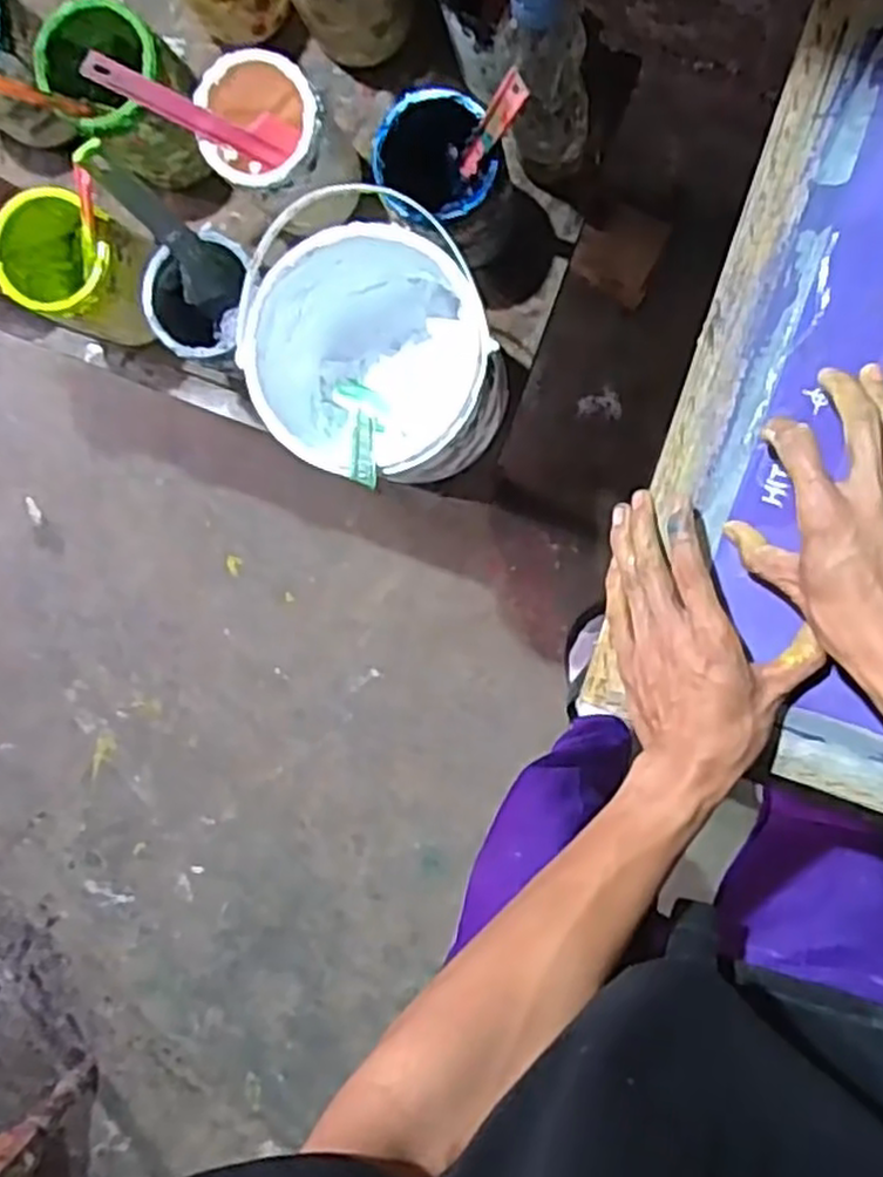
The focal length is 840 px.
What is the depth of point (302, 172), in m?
0.69
